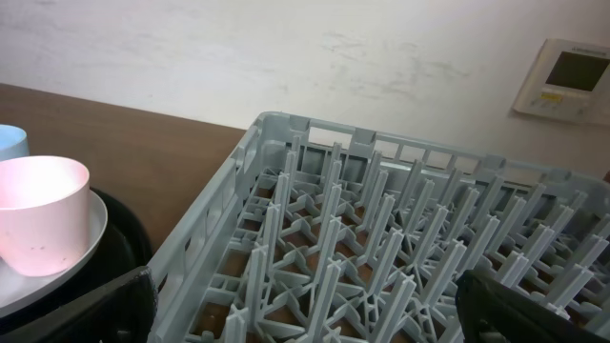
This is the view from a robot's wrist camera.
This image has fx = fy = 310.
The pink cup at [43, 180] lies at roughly 0.273m from the camera.
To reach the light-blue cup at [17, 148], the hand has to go left.
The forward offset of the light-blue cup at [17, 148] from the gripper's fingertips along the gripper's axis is 0.190m.
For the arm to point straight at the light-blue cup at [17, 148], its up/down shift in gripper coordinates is 0.027m down.
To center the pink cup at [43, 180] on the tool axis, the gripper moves 0.232m left and 0.050m down.
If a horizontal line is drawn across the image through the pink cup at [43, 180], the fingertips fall below it.
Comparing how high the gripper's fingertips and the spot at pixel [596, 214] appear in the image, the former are lower.
